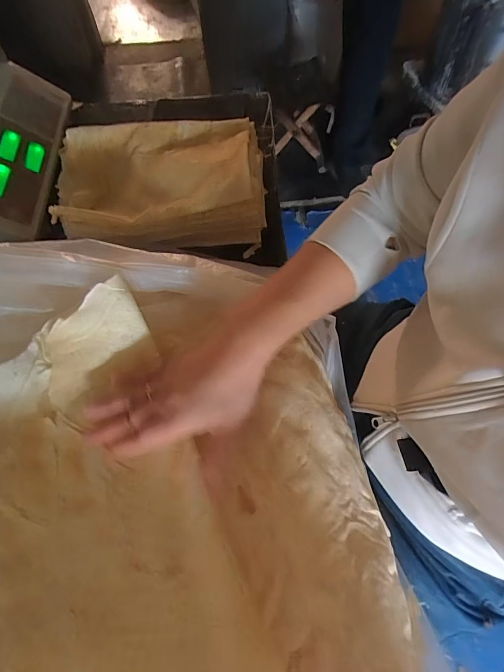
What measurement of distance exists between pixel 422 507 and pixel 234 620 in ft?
0.690

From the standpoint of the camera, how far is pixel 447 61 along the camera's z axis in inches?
62.15

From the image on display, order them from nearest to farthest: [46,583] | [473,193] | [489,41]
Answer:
[473,193] → [46,583] → [489,41]

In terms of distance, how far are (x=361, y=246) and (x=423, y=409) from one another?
15.0cm

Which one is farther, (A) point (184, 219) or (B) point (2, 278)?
(A) point (184, 219)

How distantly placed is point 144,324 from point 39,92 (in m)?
0.553

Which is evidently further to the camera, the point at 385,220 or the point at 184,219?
the point at 184,219

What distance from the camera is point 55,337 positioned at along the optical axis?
0.387 meters

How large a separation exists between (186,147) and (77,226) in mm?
189

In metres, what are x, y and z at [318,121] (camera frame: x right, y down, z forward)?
(0.268, -0.860, 1.550)

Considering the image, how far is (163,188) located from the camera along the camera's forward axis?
0.503 m

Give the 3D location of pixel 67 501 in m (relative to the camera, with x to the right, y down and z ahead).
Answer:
(-0.169, 0.151, 0.354)

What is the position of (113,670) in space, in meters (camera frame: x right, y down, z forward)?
(-0.105, 0.253, 0.293)

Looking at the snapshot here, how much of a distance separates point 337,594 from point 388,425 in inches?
6.48

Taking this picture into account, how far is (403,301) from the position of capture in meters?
0.618

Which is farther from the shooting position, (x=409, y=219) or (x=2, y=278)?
(x=2, y=278)

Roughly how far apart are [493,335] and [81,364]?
14.27 inches

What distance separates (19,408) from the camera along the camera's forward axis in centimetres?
38.3

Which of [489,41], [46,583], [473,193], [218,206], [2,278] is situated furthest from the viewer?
[489,41]

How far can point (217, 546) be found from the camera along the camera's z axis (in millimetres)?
325

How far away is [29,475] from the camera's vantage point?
1.189 feet

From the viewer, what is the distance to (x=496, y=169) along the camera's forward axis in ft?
0.744

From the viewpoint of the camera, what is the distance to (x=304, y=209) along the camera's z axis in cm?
158.8
